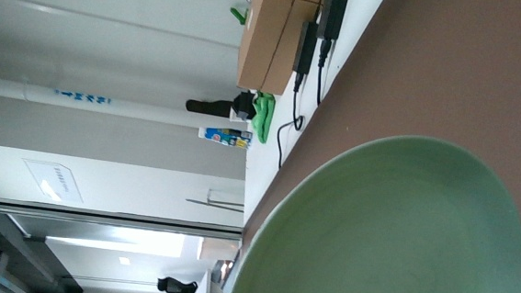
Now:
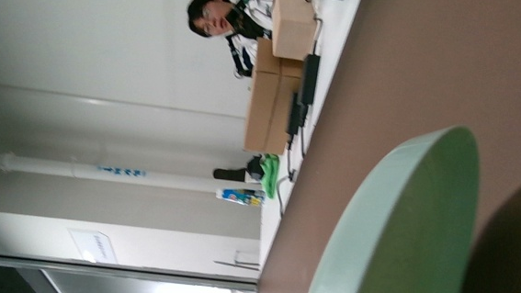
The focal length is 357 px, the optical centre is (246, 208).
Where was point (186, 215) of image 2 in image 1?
[156, 149]
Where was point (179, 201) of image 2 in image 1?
[149, 133]
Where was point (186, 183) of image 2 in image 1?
[157, 114]
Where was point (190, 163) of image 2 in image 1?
[161, 92]
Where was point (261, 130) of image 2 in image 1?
[261, 65]
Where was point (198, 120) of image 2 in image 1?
[171, 43]
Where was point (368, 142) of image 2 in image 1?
[453, 107]
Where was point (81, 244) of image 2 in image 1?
[39, 176]
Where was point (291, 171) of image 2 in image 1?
[297, 117]
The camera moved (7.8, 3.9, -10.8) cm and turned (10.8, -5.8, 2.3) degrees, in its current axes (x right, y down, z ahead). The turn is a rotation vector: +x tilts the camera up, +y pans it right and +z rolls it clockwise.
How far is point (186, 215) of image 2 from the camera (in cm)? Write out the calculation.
In image 1: (156, 149)
Lens distortion: small
Without the rotation = (156, 149) rotated by (-10.8, 5.8, -2.3) degrees = (194, 220)
Disparity in x = 194 - 186 = 8 px, too small to triangulate
Depth ≈ 290.0 cm
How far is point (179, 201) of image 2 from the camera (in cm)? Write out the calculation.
In image 1: (149, 133)
Lens distortion: small
Without the rotation = (149, 133) rotated by (-10.8, 5.8, -2.3) degrees = (187, 205)
Disparity in x = 187 - 179 = 8 px, too small to triangulate
Depth ≈ 296.0 cm
